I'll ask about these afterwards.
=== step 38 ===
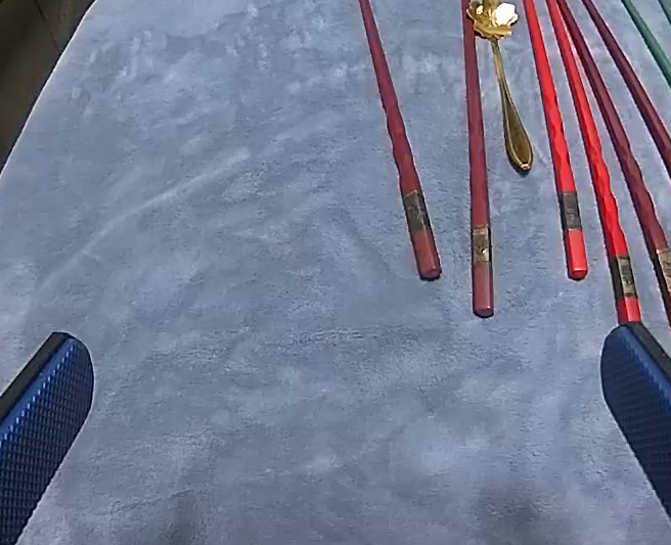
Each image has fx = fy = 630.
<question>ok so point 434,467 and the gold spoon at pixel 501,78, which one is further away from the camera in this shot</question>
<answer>gold spoon at pixel 501,78</answer>
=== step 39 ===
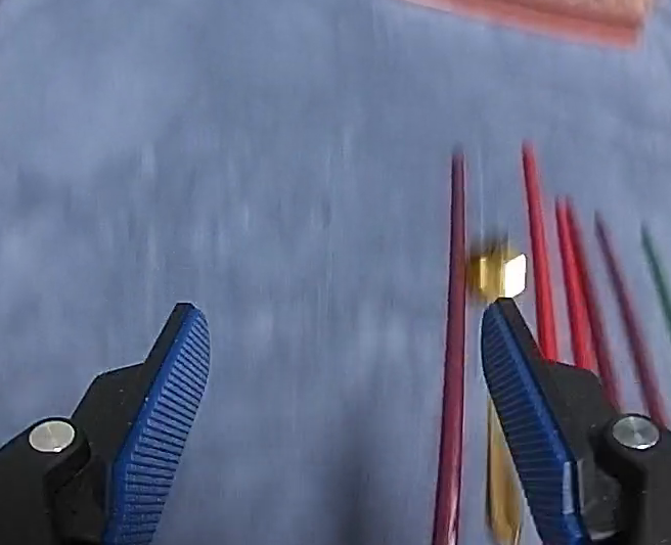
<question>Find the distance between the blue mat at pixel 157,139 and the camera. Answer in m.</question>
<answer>0.255</answer>
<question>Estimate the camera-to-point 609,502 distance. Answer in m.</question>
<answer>0.073</answer>
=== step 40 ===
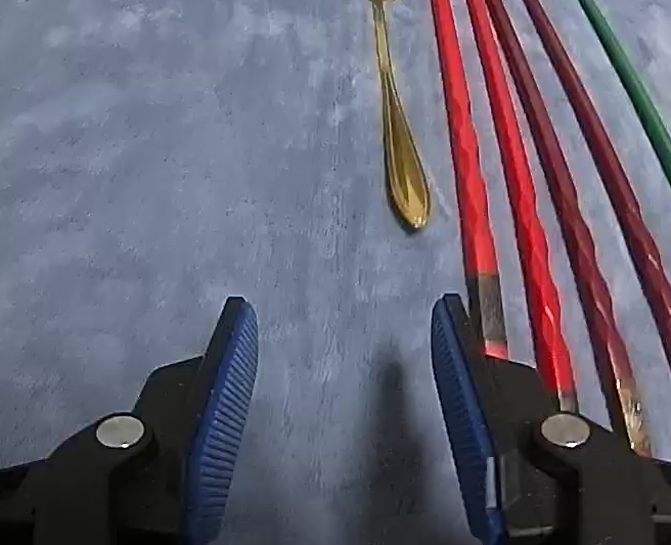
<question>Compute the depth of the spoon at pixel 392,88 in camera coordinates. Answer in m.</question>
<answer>0.193</answer>
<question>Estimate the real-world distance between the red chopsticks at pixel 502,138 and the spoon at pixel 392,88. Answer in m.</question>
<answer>0.039</answer>
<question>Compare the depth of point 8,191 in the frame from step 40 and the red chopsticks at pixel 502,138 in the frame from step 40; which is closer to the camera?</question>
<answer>point 8,191 in the frame from step 40</answer>
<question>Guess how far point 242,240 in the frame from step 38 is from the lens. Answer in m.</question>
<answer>0.273</answer>
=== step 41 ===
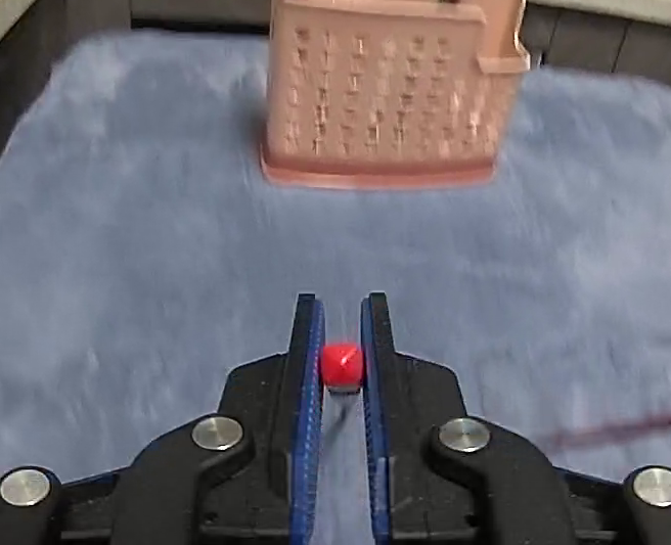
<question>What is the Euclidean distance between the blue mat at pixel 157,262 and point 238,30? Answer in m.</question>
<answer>0.506</answer>
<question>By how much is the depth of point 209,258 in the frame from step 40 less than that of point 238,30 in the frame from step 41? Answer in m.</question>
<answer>0.627</answer>
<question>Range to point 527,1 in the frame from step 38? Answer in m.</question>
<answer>0.328</answer>
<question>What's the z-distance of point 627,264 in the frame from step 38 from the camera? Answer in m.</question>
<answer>0.238</answer>
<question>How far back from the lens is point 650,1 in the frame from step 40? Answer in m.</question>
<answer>0.245</answer>
